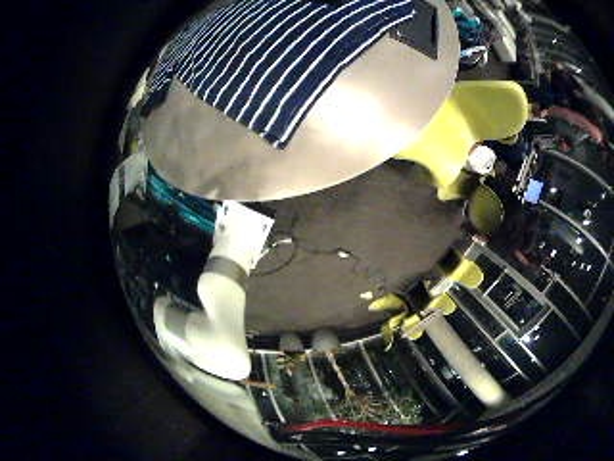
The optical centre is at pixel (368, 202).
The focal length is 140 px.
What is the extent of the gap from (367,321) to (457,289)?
2.315 m

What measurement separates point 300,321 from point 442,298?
260.9 centimetres

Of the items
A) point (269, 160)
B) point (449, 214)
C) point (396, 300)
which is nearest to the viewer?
point (269, 160)

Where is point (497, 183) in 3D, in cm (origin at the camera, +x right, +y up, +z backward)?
(128.2, 19.3, -110.9)

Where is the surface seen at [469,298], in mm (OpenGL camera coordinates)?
(2841, -2696, -3032)

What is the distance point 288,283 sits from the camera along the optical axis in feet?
4.365

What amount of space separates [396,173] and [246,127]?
46.58 inches

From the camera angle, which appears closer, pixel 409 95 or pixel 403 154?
pixel 409 95

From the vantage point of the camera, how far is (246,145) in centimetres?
18.2

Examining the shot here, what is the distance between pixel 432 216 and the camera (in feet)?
5.634

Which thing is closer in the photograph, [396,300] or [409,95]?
[409,95]

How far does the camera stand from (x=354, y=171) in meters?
0.285

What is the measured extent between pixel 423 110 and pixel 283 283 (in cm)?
182.8

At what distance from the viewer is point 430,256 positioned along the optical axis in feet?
7.143

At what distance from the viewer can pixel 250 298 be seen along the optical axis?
1.220m

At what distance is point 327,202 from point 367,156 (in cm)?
90.9

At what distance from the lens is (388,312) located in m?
2.258

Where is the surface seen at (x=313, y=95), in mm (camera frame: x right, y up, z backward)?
(-88, 175, -190)

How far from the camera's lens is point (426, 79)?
0.254 meters

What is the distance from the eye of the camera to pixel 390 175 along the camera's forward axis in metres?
1.241

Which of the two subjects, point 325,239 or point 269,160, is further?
point 325,239

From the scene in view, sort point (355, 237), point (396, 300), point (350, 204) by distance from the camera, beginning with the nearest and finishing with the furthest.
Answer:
point (350, 204) < point (355, 237) < point (396, 300)

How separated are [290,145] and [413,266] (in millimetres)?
2302
